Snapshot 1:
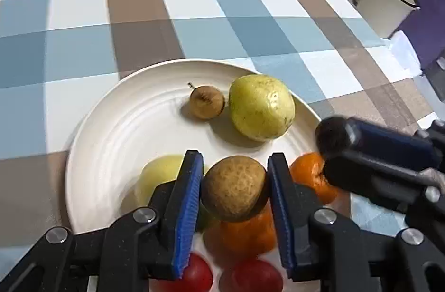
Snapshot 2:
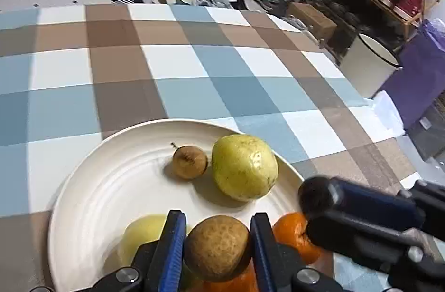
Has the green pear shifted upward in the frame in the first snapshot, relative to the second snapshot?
yes

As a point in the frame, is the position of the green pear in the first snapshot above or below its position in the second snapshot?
above

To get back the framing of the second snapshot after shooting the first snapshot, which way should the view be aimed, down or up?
up

